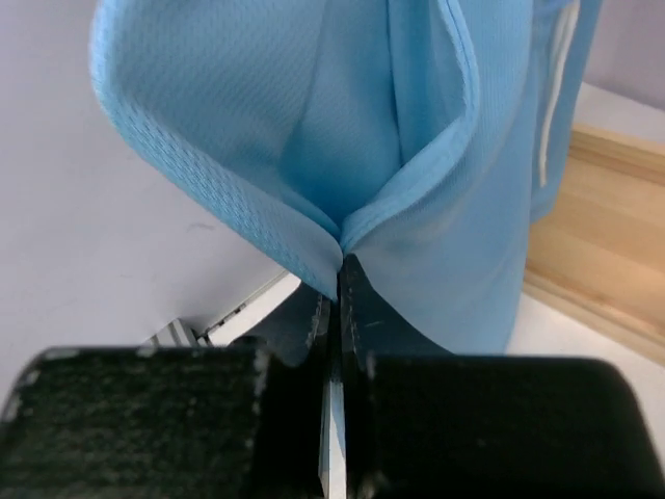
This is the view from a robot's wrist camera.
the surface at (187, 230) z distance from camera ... 506 mm
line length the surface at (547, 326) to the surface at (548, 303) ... 27 mm
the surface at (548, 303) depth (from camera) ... 444 mm
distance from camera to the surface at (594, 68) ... 586 mm
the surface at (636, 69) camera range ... 550 mm
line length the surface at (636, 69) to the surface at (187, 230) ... 643 mm
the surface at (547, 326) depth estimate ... 437 mm
